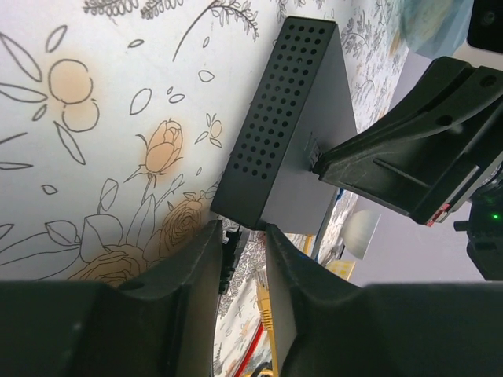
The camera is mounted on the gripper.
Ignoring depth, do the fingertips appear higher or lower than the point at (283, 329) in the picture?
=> higher
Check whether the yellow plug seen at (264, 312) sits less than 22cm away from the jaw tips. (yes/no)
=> yes
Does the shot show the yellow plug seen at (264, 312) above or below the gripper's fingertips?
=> below
